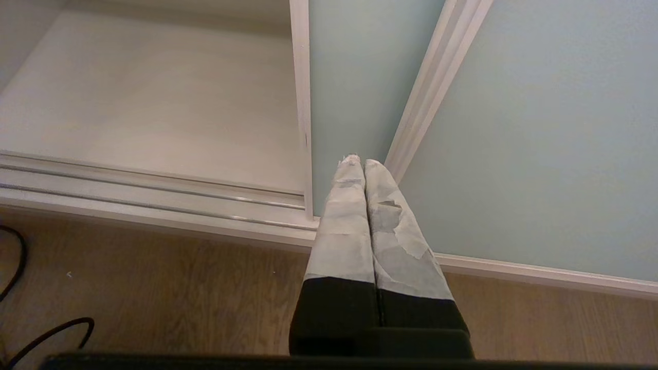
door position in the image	540,129
